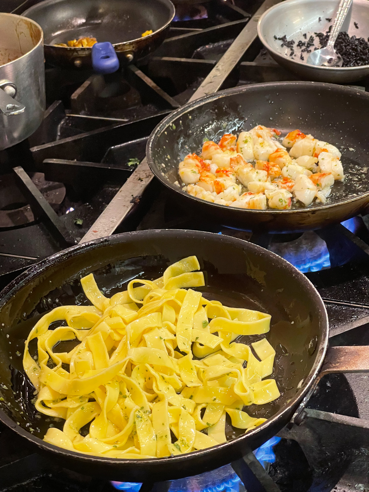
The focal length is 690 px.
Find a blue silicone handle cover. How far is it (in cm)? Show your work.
Location: (104, 58)
Opposite edges: (99, 43), (109, 72)
Apparent span = √((109 − 99)² + (72 − 43)²) = 31 px
True span ≈ 4.1 cm
Distance = focal length × true span ÷ apparent span = 690 × 4.1 ÷ 31 = 91.3 cm
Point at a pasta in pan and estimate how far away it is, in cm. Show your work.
Location: (151, 368)
Opposite edges: (31, 380), (275, 353)
Apparent span = √((275 − 31)² + (380 − 353)²) = 245 px
True span ≈ 22.9 cm
Distance = focal length × true span ÷ apparent span = 690 × 22.9 ÷ 245 = 64.5 cm
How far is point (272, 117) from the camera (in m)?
0.918
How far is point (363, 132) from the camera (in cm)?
87.1
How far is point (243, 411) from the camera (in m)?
0.624
